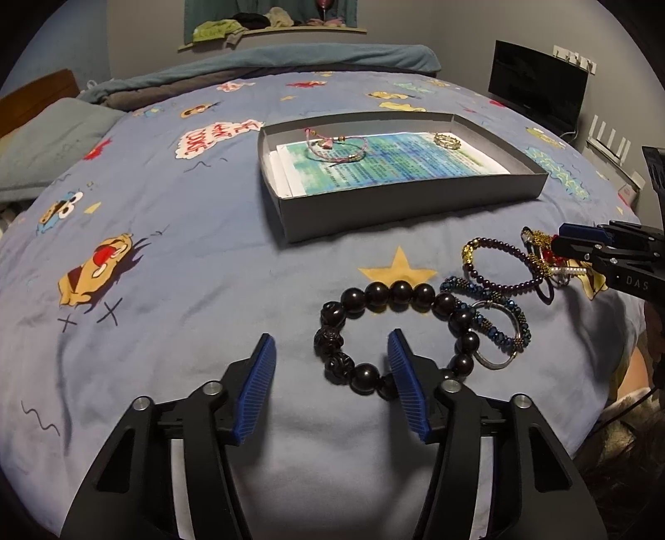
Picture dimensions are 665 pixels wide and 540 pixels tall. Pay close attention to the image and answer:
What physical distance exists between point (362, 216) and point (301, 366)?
0.106m

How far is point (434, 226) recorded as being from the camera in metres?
0.184

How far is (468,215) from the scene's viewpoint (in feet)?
0.632

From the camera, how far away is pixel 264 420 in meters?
0.106

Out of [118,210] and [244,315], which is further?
[118,210]

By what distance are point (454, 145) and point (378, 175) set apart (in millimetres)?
164

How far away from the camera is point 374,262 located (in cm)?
16.4

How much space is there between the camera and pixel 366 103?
436mm

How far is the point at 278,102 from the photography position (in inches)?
18.41

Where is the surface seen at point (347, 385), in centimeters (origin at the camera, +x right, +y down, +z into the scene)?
(0.7, 5.5, 11.9)

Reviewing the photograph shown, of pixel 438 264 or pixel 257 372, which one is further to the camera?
pixel 438 264

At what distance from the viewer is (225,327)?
0.129 meters

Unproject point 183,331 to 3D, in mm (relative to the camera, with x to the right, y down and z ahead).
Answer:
(-84, 32, 124)

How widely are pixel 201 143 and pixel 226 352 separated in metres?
0.343

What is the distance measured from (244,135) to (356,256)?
0.966 feet

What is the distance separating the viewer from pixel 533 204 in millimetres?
206

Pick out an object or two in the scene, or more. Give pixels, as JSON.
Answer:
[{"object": "big black bead bracelet", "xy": [401, 293]}]

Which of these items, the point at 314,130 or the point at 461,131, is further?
the point at 461,131
